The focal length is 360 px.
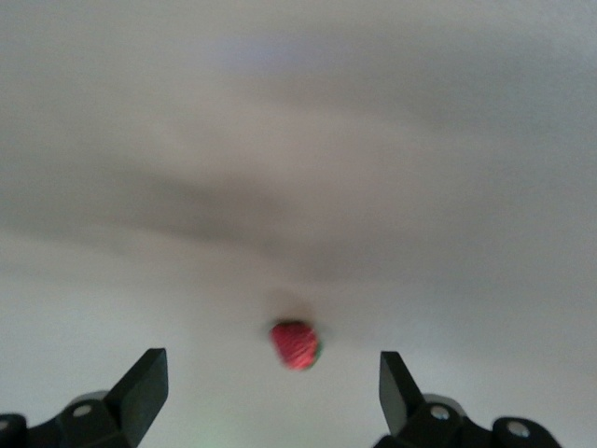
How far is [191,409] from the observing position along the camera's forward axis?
1.100 feet

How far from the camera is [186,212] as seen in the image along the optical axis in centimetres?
21.5

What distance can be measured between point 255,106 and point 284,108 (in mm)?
14

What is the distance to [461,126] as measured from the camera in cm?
18.7

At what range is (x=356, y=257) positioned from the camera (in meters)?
0.236

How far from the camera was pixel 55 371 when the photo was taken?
30.1 cm

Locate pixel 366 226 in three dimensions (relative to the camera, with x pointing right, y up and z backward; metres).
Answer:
(0.040, -0.001, -0.222)

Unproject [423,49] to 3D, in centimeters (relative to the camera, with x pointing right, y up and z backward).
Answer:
(5.7, 8.2, -16.6)

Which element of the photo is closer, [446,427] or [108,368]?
[446,427]

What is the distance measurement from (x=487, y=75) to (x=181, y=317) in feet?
0.806

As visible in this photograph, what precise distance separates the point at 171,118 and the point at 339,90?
0.282ft

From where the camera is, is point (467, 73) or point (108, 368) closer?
point (467, 73)

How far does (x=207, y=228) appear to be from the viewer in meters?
0.222

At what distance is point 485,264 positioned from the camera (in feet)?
0.789

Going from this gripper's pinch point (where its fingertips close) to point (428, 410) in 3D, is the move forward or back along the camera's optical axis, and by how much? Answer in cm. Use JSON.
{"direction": "back", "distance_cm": 5.9}

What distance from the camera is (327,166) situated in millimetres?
199

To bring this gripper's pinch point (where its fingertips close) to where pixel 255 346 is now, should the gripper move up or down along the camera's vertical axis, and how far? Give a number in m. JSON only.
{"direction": "down", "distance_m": 0.036}

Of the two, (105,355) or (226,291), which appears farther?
(105,355)

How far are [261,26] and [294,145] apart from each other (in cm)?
5.8

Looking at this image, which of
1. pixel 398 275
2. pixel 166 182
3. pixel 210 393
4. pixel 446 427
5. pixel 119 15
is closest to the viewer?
pixel 446 427

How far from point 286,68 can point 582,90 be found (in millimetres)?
146

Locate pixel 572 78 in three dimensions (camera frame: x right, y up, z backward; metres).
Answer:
(0.132, 0.071, -0.174)

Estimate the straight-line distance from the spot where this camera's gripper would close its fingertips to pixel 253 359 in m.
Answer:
0.143

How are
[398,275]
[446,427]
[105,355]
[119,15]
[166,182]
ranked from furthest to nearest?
[105,355]
[398,275]
[166,182]
[119,15]
[446,427]

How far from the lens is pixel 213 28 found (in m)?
0.160

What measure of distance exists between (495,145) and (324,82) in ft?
0.324

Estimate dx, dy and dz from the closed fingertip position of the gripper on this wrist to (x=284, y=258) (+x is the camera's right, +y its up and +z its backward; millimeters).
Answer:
(0, 39, -72)
